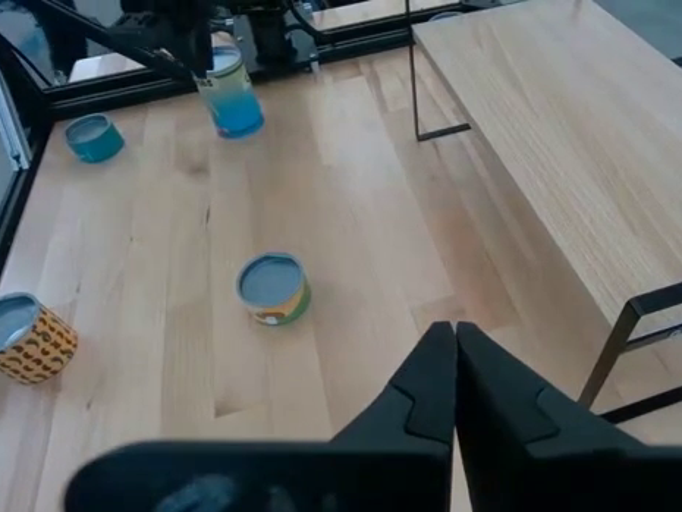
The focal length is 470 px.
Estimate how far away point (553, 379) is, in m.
0.402
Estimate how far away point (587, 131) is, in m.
0.371
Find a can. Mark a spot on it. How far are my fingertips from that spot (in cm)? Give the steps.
Where the fingertips would meet: at (449, 342), depth ≈ 10.9 cm
Can: at (16, 336), depth ≈ 39.9 cm
Ahead = object depth - fingertip depth = 39.9 - 10.9 = 29.0 cm
Right of the fingertips ≈ -34.2 cm
Down from the fingertips ≈ 4.6 cm
Straight-line distance = √(ahead² + right² + down²) = √(29.0² + (-34.2)² + 4.6²) = 45.1 cm
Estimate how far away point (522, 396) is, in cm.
6.8
